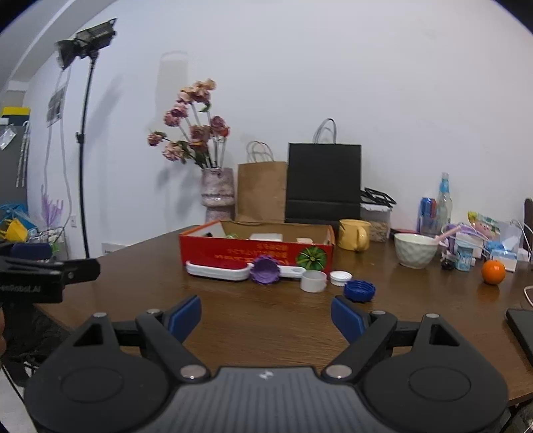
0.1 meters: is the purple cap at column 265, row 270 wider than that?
Nope
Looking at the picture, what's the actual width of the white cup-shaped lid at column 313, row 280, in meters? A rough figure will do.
The white cup-shaped lid at column 313, row 280 has a width of 0.04 meters.
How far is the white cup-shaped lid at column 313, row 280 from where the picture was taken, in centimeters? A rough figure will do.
The estimated depth of the white cup-shaped lid at column 313, row 280 from the camera is 42 centimeters.
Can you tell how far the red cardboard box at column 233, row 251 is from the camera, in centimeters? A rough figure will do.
The camera is separated from the red cardboard box at column 233, row 251 by 50 centimeters.
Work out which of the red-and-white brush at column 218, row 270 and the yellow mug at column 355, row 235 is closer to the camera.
Of the red-and-white brush at column 218, row 270 and the yellow mug at column 355, row 235, nearest the camera position is the red-and-white brush.
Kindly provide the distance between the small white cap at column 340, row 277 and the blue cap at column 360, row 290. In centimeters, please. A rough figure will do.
The vector from the small white cap at column 340, row 277 to the blue cap at column 360, row 290 has a length of 7 centimeters.
